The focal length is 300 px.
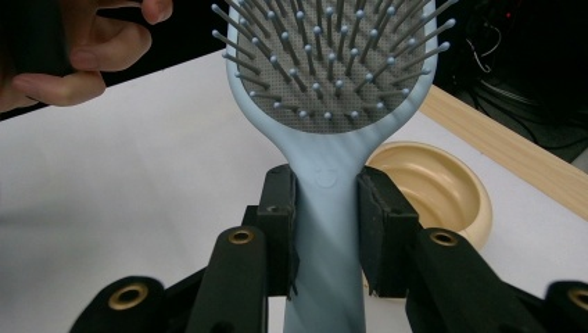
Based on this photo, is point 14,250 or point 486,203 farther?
point 14,250

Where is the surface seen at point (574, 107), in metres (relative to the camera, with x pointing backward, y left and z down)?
(-1.218, -1.143, -0.239)

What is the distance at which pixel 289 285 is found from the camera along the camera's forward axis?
74 millimetres

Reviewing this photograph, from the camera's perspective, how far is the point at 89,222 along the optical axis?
0.304m

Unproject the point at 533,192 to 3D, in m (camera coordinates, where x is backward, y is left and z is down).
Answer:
(-0.327, -0.262, 0.028)

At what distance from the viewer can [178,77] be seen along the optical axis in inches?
18.21

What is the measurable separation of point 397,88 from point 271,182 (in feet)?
0.156

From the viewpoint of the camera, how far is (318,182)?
92 millimetres

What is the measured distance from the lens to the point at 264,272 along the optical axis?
57 mm

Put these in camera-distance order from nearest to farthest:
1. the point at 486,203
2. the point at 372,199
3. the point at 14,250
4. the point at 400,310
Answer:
the point at 372,199 → the point at 486,203 → the point at 400,310 → the point at 14,250

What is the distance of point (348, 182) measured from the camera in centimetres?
9.2

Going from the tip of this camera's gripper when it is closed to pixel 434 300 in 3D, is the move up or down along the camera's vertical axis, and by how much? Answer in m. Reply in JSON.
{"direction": "down", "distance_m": 0.018}

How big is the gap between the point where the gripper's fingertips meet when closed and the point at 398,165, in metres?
0.156

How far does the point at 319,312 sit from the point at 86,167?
1.204ft

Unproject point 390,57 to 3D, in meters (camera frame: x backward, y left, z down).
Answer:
(-0.088, -0.028, -0.032)

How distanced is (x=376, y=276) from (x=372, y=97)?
5.2cm

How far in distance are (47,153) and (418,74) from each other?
0.434 metres

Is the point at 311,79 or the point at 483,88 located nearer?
the point at 311,79

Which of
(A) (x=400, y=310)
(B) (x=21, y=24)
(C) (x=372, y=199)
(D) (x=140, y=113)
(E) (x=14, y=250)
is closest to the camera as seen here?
(C) (x=372, y=199)

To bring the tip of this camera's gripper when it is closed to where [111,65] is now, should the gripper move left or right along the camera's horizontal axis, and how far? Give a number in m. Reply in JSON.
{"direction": "left", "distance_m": 0.116}

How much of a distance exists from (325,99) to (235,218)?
237mm

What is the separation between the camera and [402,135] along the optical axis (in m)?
0.384

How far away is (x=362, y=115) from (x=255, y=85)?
0.034 metres

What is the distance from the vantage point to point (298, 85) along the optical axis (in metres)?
0.091

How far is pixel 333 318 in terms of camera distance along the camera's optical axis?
8.3 cm

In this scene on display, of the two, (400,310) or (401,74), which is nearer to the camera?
(401,74)

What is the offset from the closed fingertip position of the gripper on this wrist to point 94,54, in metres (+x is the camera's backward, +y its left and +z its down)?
(-0.056, 0.121, -0.069)
